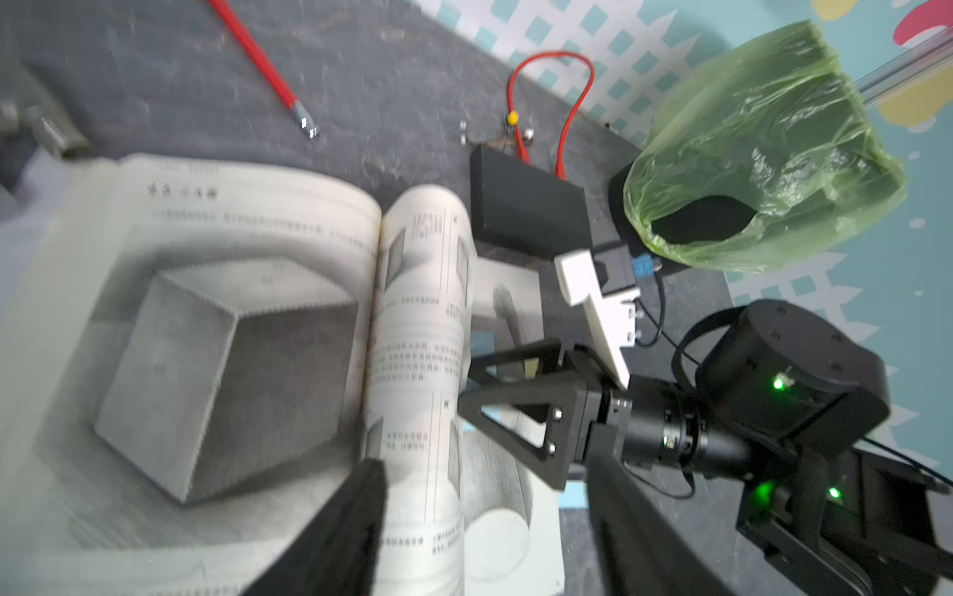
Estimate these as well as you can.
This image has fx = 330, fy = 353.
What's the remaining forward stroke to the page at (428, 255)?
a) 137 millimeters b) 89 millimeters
a
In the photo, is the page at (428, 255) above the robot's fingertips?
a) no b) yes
b
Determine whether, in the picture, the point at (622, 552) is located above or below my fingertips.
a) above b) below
b
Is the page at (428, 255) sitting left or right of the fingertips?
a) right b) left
b
